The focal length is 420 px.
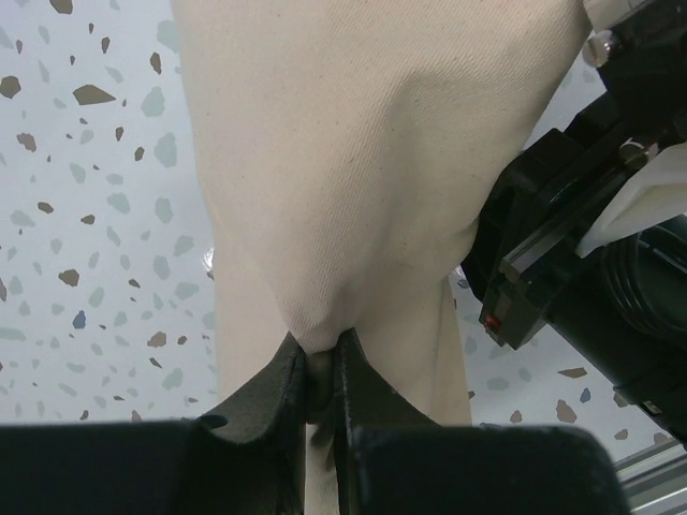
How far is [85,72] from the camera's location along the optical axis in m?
0.292

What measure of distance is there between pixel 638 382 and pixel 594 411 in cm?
20.1

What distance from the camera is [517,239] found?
137 millimetres

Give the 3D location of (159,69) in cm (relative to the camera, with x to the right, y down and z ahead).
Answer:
(-13.0, -13.1, 28.2)

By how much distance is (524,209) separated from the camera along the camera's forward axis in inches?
4.86

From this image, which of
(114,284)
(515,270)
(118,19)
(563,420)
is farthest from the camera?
(114,284)

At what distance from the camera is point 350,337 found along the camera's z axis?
127 millimetres

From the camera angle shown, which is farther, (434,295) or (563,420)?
(563,420)

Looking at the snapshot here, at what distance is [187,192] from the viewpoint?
0.303 meters

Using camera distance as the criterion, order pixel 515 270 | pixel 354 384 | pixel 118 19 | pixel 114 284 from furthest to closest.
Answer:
pixel 114 284, pixel 118 19, pixel 515 270, pixel 354 384

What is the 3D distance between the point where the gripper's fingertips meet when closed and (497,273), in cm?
6.9

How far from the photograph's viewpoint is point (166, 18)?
273 millimetres

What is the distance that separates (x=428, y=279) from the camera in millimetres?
141

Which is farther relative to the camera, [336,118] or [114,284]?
[114,284]

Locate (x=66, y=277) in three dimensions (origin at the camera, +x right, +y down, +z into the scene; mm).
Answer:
(-235, 13, 342)

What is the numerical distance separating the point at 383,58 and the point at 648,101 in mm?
53

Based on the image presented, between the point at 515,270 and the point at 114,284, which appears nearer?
the point at 515,270

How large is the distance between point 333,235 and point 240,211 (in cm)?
3.9

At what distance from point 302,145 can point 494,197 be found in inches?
2.70

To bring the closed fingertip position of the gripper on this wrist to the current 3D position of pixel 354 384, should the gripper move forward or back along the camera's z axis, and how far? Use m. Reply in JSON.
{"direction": "back", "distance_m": 0.057}

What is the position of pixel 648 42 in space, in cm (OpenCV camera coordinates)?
(5.0, -3.7, 7.0)

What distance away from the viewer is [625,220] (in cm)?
10.2

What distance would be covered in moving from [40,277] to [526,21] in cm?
39.9

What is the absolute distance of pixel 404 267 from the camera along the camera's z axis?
13.0cm

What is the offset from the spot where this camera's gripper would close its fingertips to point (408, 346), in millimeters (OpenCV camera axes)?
(30, 7, 8)

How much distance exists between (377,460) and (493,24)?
0.306ft

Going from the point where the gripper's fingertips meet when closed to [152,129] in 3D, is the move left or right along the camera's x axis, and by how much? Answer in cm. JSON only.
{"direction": "left", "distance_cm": 13.2}
